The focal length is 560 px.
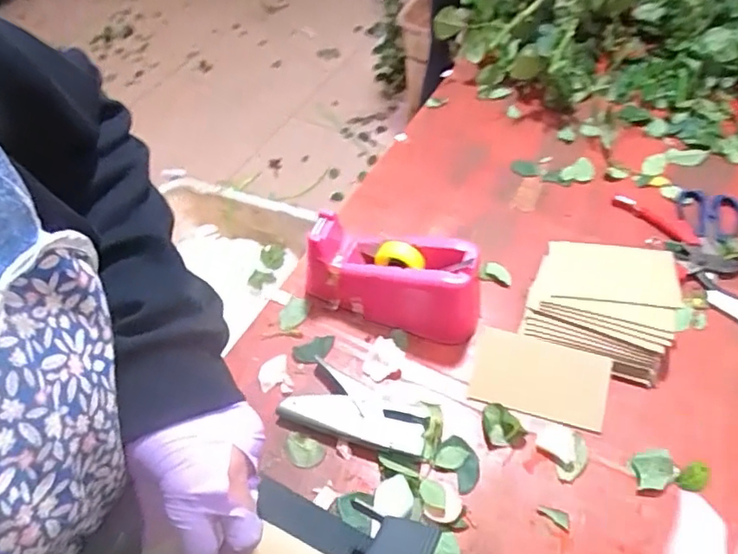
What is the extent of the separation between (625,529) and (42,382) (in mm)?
493

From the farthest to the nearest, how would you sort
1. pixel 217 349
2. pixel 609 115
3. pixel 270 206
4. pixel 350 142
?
1. pixel 350 142
2. pixel 270 206
3. pixel 609 115
4. pixel 217 349

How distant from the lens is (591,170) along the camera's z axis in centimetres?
77.6

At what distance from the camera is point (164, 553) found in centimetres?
37.7

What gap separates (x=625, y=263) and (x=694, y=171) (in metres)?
0.244

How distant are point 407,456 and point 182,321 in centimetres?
27.7

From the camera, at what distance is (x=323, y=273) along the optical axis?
0.634 metres

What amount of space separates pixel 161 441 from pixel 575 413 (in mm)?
410

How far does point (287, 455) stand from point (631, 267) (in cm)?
42.7

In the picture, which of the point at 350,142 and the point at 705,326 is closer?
the point at 705,326

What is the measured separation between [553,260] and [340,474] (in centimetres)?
33.4

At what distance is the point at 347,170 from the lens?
79.03 inches

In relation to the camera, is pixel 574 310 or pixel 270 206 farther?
pixel 270 206

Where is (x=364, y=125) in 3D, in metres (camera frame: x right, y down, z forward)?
(-0.015, -0.554, 2.035)

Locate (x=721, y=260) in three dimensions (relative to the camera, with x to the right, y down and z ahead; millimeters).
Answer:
(431, -20, 662)

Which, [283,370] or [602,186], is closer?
[283,370]

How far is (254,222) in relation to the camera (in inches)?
55.47

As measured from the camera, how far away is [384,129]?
1996 mm

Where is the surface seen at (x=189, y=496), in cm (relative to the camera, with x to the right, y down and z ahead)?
(-10.5, 12.9, 33.3)

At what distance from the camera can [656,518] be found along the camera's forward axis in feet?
1.661

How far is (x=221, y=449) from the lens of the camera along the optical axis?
350mm

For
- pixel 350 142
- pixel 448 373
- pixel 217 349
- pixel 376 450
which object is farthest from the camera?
pixel 350 142

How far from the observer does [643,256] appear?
0.626 metres
